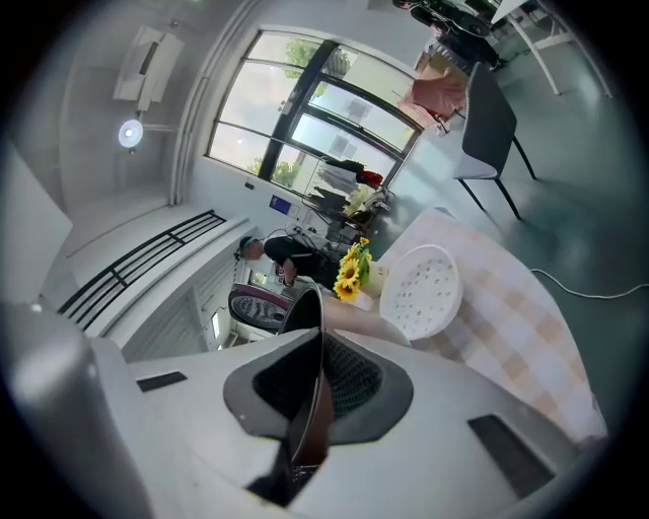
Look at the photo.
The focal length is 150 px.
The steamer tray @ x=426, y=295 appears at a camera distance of 1 foot.
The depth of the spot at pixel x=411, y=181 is 7 feet.
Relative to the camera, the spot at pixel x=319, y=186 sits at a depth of 10 feet.
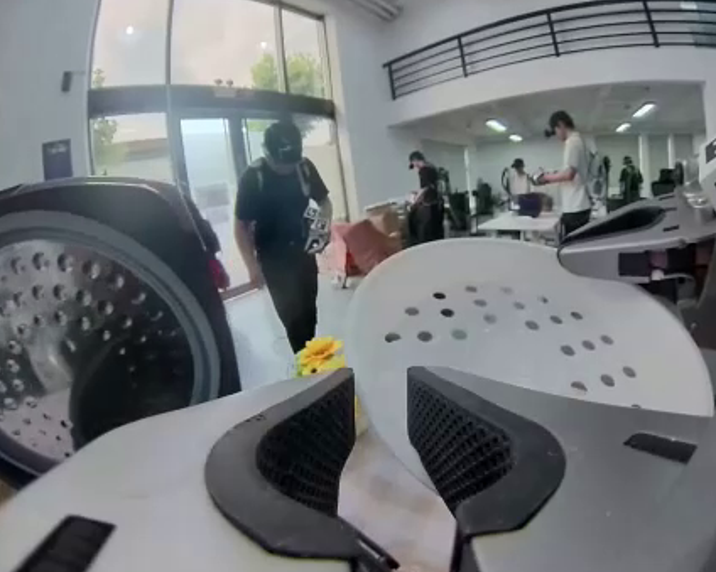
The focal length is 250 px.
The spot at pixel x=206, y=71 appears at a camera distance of 7 feet.
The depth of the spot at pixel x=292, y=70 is 10 feet.
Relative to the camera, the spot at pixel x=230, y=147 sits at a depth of 9 feet.
